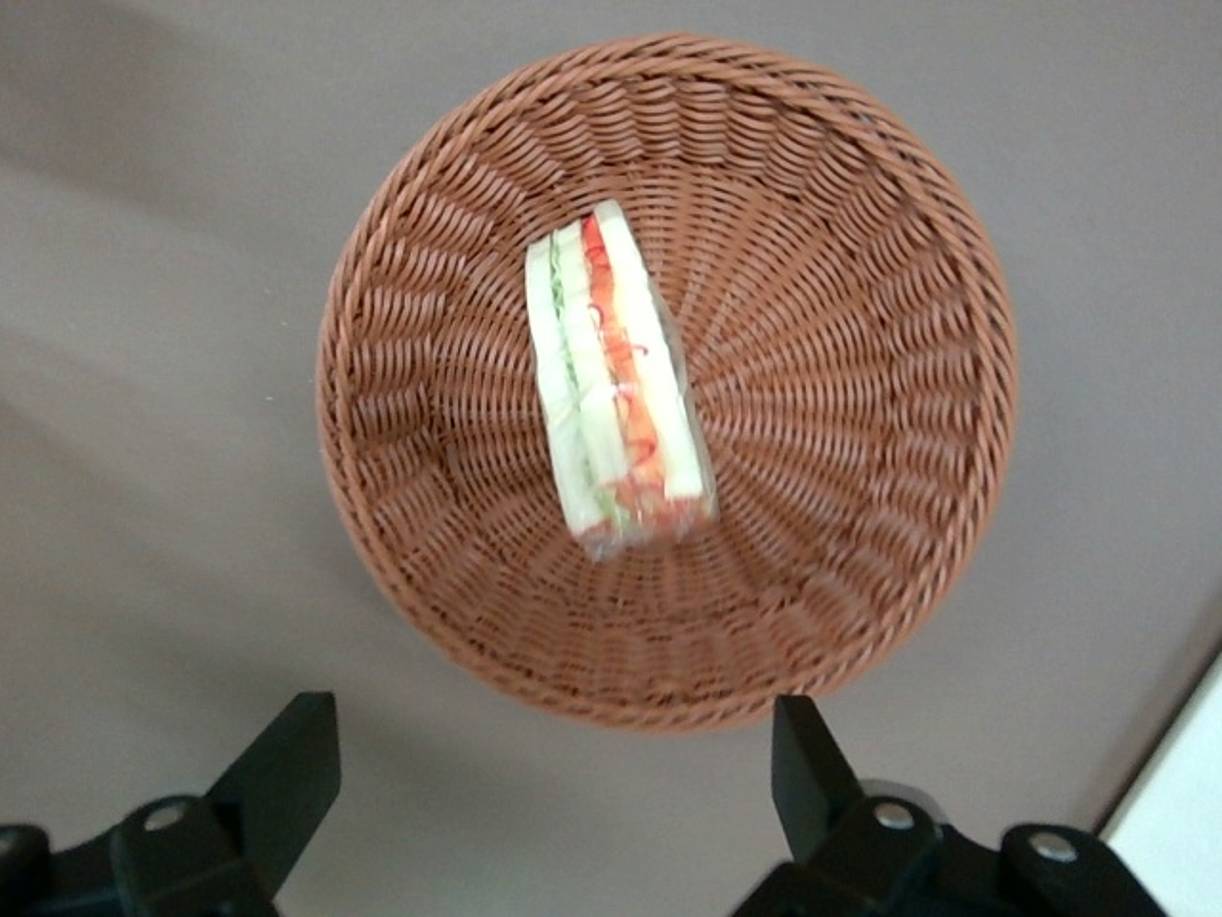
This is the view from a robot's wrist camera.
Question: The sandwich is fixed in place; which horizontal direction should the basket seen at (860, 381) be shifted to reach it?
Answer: Left

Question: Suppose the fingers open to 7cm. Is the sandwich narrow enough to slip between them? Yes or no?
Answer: Yes

